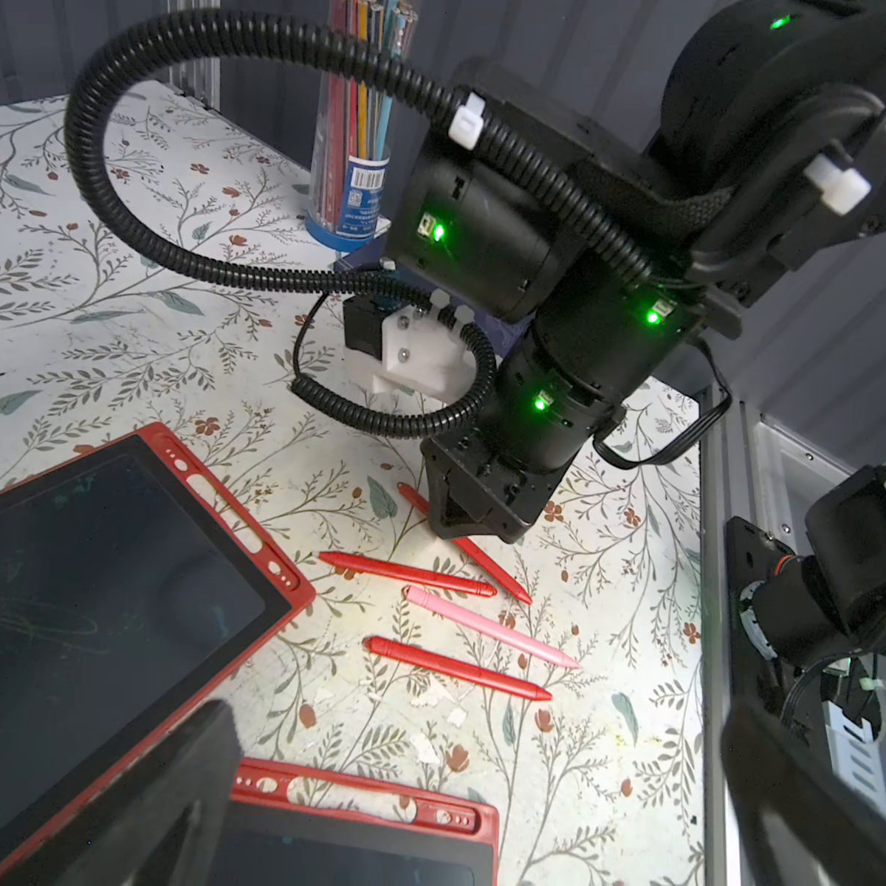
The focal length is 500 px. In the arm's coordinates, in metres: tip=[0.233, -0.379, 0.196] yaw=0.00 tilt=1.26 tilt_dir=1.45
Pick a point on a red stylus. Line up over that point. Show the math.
Red stylus: pixel (508, 580)
Spot straight below the gripper: (337, 851)
Gap right in the image ≈ 0.087 m
Gap up in the image ≈ 0.136 m
Image right, in the arm's axes = (cos(yaw), sin(yaw)) = (cos(0.00), sin(0.00)) = (1.000, 0.000)
Image up, in the arm's axes = (-sin(yaw), cos(yaw)) = (0.000, 1.000)
Move = gap right × image right + gap up × image up = 0.087 × (1.000, 0.000) + 0.136 × (0.000, 1.000) = (0.087, 0.136) m
Goal = tip + move = (0.233, -0.379) + (0.087, 0.136) = (0.320, -0.243) m
Distance to move = √(0.087² + 0.136²) = 0.161 m
Lined up already (within 0.02 m)? 0.161 ≥ 0.02, so no
